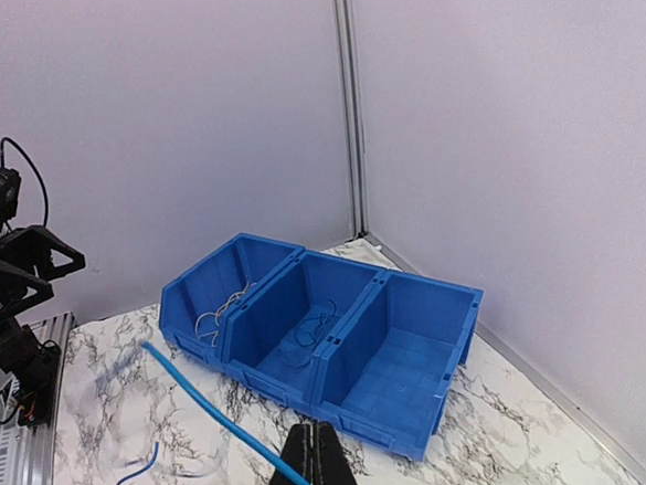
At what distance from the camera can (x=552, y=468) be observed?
35.8 centimetres

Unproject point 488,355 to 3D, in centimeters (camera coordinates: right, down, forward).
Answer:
(26.2, 17.6, 54.5)

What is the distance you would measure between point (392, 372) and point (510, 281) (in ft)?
0.746

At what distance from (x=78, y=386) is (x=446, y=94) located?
787 mm

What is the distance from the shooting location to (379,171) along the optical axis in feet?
2.683

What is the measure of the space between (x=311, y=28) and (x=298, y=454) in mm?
812

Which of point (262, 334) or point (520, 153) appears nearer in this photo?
point (520, 153)

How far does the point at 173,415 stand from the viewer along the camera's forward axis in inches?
19.43

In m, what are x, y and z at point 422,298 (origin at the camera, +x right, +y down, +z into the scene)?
(0.151, 0.085, 0.562)

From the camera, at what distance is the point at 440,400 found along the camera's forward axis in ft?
1.203

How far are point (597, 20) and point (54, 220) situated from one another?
0.935 meters

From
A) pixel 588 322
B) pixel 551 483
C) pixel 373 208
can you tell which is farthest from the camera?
pixel 373 208

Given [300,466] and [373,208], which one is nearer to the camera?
[300,466]

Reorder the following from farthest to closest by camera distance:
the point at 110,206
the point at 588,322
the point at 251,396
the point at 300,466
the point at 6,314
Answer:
the point at 110,206
the point at 251,396
the point at 588,322
the point at 6,314
the point at 300,466

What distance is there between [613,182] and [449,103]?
290 mm

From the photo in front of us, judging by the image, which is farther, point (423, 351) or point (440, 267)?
point (440, 267)

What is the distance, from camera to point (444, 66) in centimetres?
53.0

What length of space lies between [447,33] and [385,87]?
8.18 inches

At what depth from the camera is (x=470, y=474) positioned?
37.9 cm

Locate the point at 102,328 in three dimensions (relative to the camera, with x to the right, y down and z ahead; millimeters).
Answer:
(-453, 177, 679)

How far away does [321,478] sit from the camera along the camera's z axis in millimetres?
66

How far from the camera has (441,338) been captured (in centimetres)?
57.6

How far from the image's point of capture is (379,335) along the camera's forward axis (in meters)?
0.575
